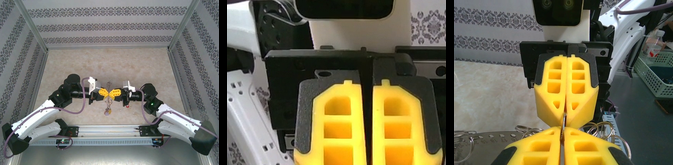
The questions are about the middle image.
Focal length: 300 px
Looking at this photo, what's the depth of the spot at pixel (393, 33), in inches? 6 in.
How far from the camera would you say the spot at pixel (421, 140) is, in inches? 4 in.
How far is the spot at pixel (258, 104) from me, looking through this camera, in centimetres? 46 cm.
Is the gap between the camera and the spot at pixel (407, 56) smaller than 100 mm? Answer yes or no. No.
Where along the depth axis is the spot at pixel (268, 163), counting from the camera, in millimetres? 423 mm.
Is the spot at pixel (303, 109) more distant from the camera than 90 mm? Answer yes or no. Yes.
